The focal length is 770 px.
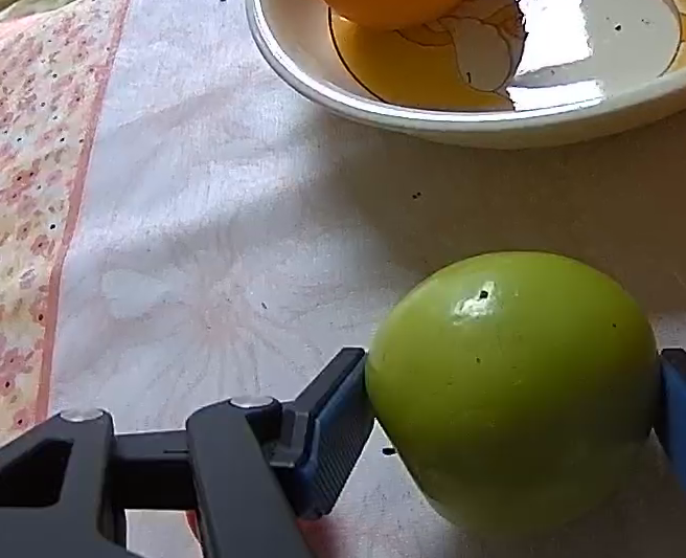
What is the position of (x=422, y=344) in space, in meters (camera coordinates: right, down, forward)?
(0.012, 0.010, 0.123)

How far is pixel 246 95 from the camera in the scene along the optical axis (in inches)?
10.75

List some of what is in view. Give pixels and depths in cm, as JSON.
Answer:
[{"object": "green apple", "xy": [510, 386], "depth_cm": 11.4}]

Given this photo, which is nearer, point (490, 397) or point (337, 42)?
point (490, 397)

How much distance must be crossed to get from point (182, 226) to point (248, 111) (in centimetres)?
4.7

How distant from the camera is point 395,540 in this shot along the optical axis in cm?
17.6

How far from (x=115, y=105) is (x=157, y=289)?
100 millimetres

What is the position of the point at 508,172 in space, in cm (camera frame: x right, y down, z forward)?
(4.5, -2.9, 21.0)

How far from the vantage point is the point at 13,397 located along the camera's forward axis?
0.833 ft

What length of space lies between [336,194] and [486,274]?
4.42 inches

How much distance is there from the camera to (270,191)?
0.803ft

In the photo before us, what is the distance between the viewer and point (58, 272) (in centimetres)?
27.0

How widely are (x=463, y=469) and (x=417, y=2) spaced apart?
0.151 meters

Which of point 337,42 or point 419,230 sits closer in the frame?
point 419,230

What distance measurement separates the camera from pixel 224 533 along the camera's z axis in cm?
7.4

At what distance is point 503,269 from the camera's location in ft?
0.414

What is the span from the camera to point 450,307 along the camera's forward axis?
124 millimetres

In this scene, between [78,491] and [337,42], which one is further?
[337,42]
